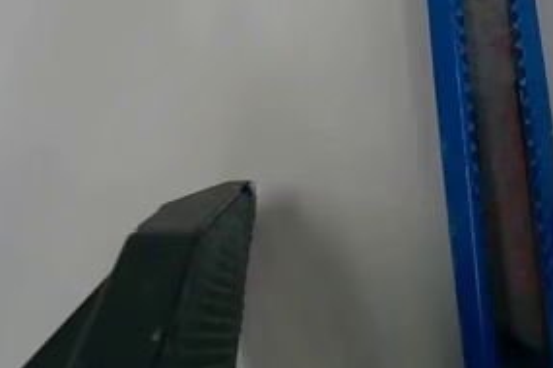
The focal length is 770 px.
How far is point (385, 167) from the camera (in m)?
0.106
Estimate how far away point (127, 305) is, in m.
0.069
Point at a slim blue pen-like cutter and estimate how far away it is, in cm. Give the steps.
Location: (499, 167)
Opposite edges: (437, 103), (545, 90)
Span in pixels = sqrt((545 - 437)**2 + (103 - 90)**2) = 109 px
Real span ~ 1.4 cm
Distance = focal length * real span / span in pixels = 770 * 1.4 / 109 = 9.9 cm
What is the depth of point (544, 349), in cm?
9.4
